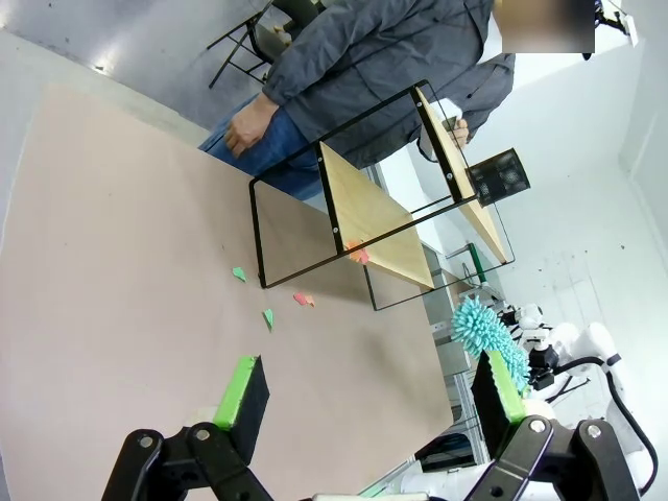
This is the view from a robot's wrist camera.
dist the surface at (447,353) to the shelf at (376,214) - 2.3 metres
the surface at (283,138) distance to camera - 0.8 metres
far object the surface at (225,42) vs the shelf at (376,214) - the surface at (225,42)
the surface at (268,237) distance to camera - 0.7 metres
d(the surface at (391,185), the surface at (618,82)) - 2.1 metres
